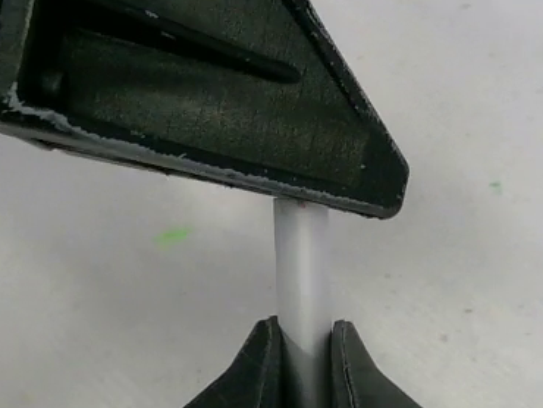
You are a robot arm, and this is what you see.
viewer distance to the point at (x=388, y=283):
0.291 m.
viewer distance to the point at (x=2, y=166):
0.335 m.
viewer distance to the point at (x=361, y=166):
0.125 m.
